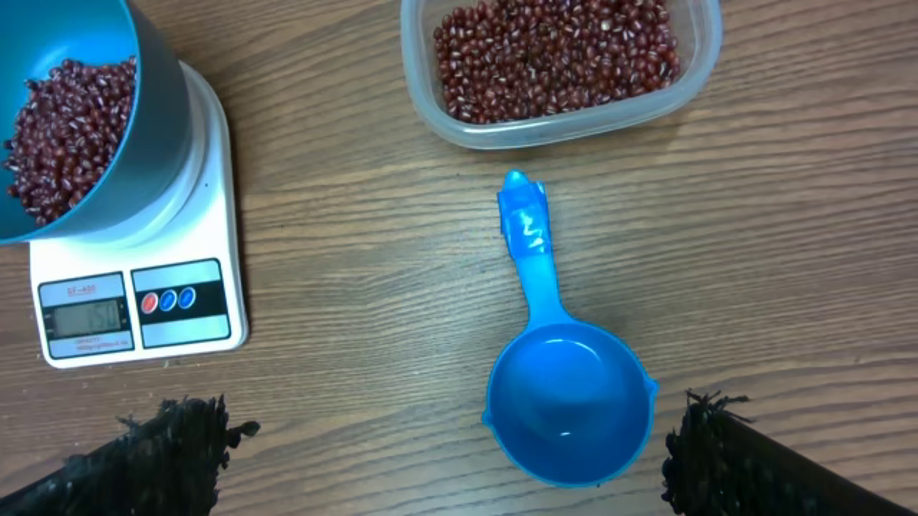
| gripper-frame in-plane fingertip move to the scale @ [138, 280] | 22 cm left and 8 cm down |
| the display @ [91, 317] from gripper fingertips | 34 cm |
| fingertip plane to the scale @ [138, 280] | 21 cm |
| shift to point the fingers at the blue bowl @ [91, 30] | 24 cm left and 8 cm up |
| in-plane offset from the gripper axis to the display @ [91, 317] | 26 cm left and 10 cm down |
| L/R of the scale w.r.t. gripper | left |
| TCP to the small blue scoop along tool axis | 15 cm |
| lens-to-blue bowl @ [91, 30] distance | 30 cm |
